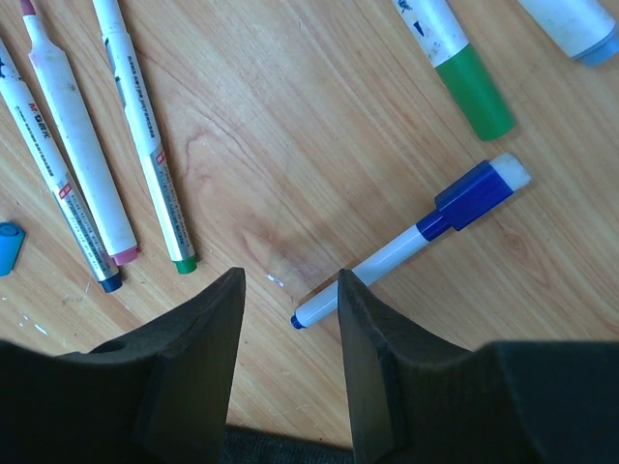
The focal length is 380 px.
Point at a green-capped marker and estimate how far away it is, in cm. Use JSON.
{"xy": [430, 19], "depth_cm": 11.3}
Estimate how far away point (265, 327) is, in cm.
18.3
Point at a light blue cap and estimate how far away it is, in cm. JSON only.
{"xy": [594, 57], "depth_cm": 11.1}
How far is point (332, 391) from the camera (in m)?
0.190
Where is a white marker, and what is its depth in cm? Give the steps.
Position in the image: (50, 63)
Opposite edges: (61, 137), (92, 124)
Apparent size = sqrt((92 - 61)**2 + (137 - 124)**2) = 34 px
Real size ~ 1.3 cm
Distance = focal length * real size / apparent size = 380 * 1.3 / 34 = 14.5 cm
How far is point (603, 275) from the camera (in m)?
0.142
